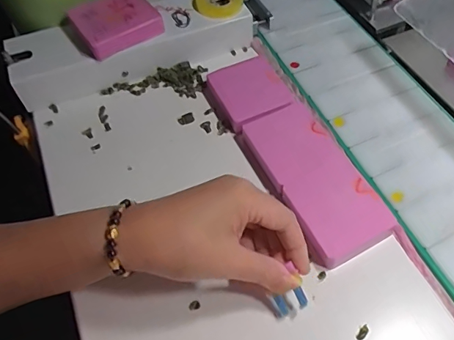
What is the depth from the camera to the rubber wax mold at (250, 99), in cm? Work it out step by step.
Edge pixels: (212, 106), (275, 72)
Physical size across the line of sight ≈ 7.5 cm
Size in the image = √((275 - 212)² + (106 - 72)²) = 72 px
Focal length ≈ 440 px
Depth = focal length × physical size / size in the image = 440 × 7.5 / 72 = 45.8 cm
